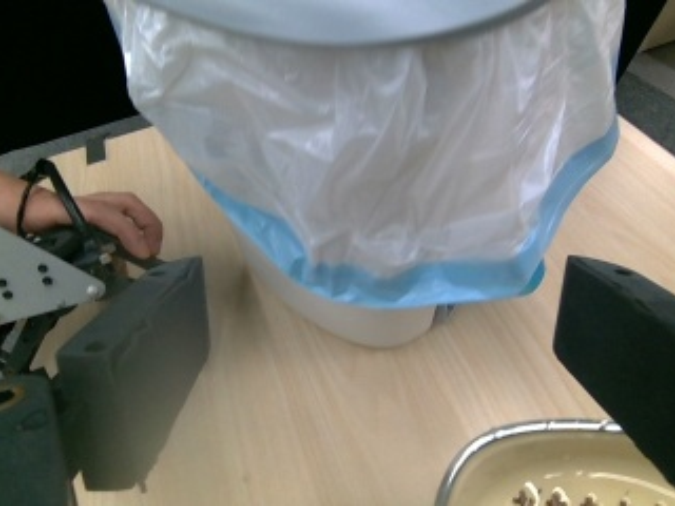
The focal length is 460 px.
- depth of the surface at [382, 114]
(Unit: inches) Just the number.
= 5.9
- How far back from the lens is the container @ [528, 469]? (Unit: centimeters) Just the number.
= 18.1
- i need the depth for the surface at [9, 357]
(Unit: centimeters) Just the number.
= 30.0
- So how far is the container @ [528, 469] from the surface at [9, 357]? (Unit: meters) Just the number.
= 0.316
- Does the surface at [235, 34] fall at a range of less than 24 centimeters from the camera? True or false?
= true
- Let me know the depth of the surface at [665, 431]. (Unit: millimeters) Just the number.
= 65
